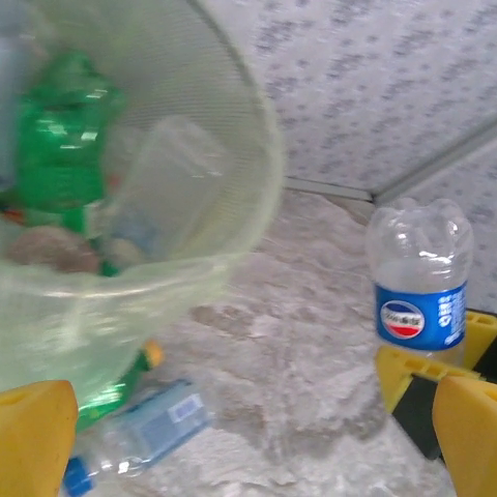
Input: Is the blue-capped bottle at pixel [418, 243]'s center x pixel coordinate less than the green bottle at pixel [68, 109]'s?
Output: No.
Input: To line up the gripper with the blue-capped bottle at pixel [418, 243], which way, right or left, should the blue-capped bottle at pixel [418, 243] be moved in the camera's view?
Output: Left.
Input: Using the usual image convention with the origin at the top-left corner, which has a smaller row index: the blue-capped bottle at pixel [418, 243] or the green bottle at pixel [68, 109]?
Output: The green bottle.
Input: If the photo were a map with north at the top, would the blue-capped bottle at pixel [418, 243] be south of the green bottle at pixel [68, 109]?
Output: Yes.
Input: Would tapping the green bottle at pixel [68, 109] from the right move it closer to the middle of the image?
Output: No.
